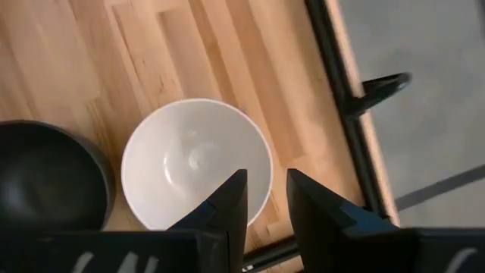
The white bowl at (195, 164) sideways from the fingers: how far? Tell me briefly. 78 mm to the left, approximately.
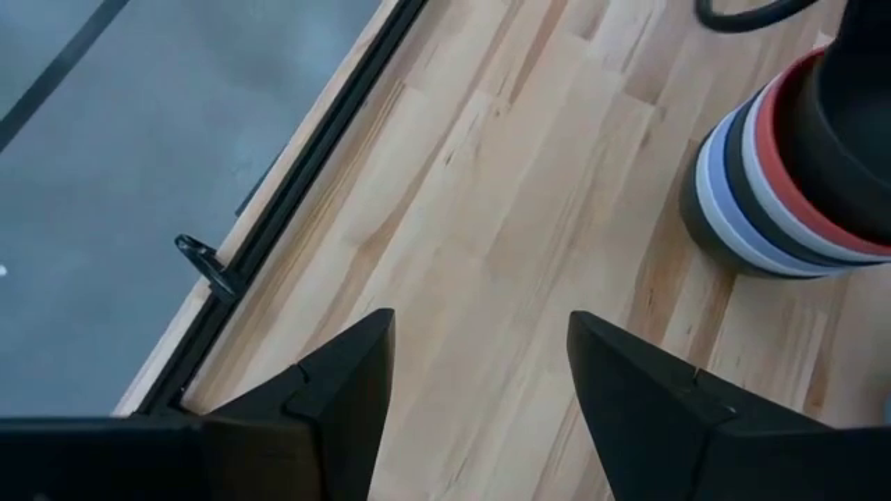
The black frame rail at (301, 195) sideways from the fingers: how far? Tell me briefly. 156 mm to the left, approximately.
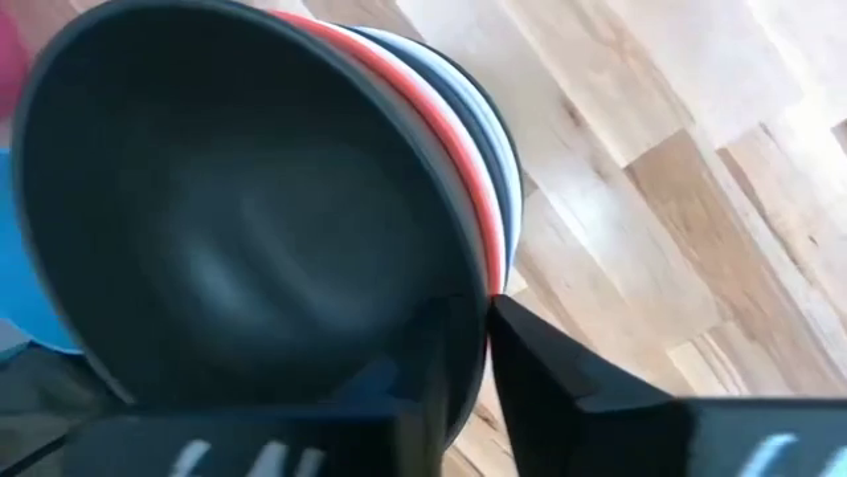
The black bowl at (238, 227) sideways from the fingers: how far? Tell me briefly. 84 mm to the left, approximately.
